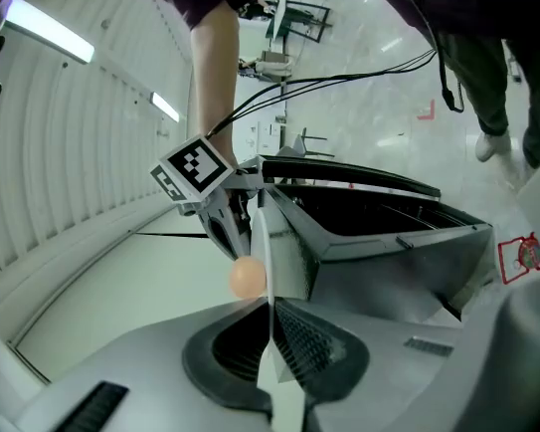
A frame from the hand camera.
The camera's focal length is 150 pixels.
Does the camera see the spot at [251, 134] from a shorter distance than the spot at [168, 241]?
no
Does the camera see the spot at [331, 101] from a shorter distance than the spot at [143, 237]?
no
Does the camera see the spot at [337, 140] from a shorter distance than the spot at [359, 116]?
no
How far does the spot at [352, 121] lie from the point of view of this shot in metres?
1.44
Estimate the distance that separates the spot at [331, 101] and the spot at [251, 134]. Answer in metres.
2.74
